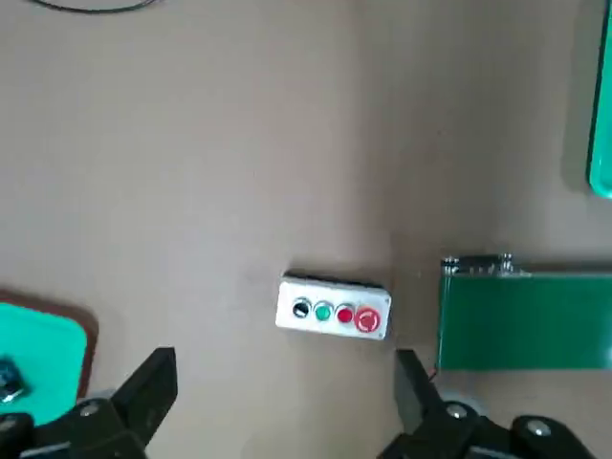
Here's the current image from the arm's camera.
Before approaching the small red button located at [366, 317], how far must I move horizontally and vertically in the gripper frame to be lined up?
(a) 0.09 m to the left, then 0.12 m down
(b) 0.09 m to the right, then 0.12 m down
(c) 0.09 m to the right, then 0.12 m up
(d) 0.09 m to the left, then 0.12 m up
(b) 0.09 m to the right, then 0.12 m down

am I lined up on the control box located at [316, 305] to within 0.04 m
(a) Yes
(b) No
(b) No

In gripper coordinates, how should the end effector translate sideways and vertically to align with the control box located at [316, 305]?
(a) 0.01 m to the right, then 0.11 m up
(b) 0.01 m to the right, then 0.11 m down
(b) 0.01 m to the right, then 0.11 m down

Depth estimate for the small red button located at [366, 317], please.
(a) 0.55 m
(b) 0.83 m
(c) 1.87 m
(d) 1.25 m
(a) 0.55 m

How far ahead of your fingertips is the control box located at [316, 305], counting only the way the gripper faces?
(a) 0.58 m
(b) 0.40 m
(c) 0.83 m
(b) 0.40 m

